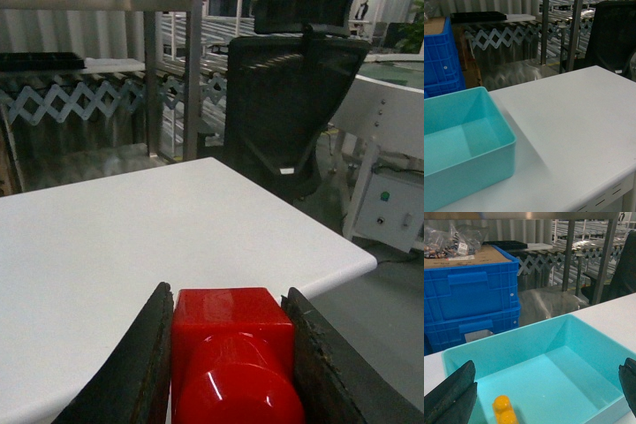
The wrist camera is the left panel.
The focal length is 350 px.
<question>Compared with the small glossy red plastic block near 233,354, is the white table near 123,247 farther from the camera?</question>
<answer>yep</answer>
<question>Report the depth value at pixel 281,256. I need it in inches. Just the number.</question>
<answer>22.5</answer>
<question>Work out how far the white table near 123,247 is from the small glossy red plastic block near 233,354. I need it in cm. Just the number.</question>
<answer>51.3</answer>
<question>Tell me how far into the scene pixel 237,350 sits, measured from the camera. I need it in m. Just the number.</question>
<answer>0.076</answer>
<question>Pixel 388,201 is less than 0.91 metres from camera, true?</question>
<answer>nope</answer>
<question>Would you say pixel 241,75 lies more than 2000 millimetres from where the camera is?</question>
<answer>nope</answer>
